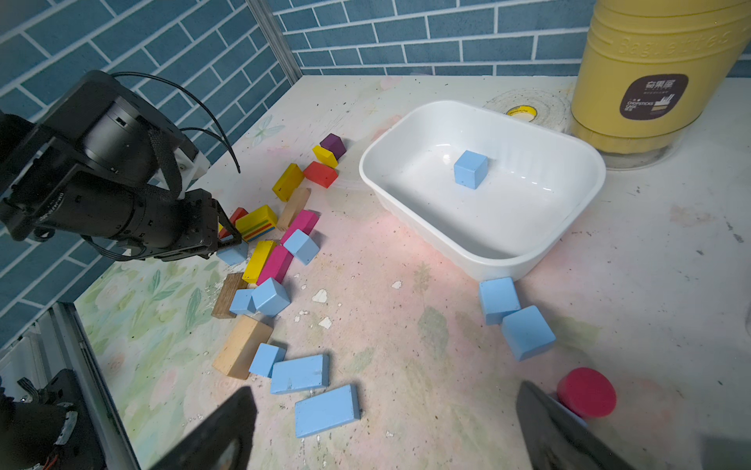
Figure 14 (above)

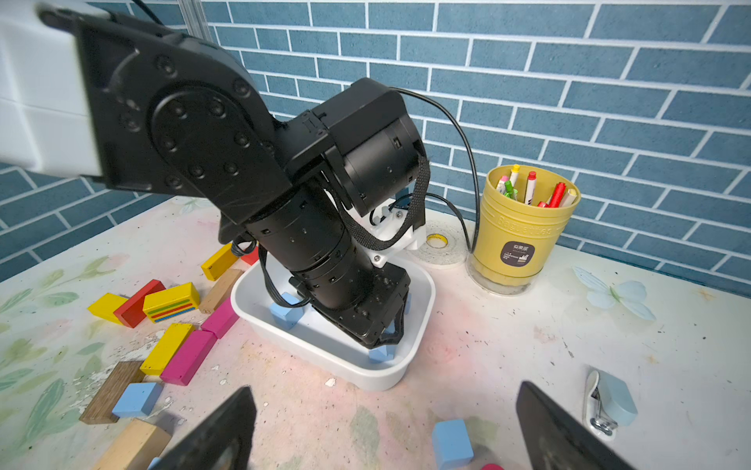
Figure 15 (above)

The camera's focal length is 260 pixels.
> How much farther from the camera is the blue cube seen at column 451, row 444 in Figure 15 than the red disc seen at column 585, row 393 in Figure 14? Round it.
6 cm.
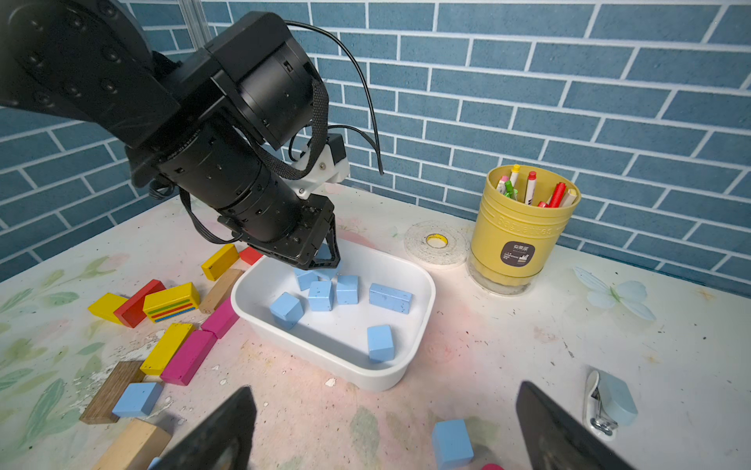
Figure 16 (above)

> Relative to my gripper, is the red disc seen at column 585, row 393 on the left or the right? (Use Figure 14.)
Right.
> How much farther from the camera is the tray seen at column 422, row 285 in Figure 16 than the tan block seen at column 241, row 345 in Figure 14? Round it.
7 cm.
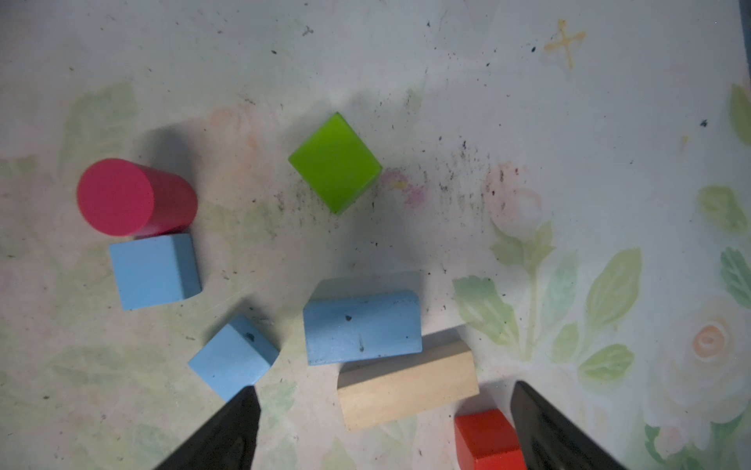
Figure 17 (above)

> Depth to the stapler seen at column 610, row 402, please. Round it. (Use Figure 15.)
27 cm.
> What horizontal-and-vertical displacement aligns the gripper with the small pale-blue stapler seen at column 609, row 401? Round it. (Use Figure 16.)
Right: 23 cm; down: 17 cm.
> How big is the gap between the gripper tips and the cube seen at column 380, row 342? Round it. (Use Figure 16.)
24 cm.
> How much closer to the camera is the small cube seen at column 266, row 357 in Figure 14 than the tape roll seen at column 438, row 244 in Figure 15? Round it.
20 cm.
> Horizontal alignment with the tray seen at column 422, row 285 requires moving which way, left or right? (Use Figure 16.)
Right.
